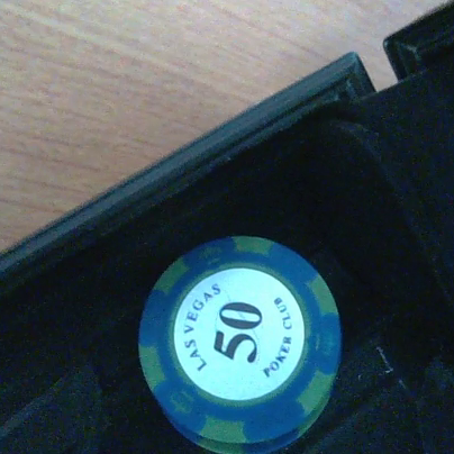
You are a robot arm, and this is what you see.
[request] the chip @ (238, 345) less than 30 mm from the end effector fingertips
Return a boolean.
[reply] True
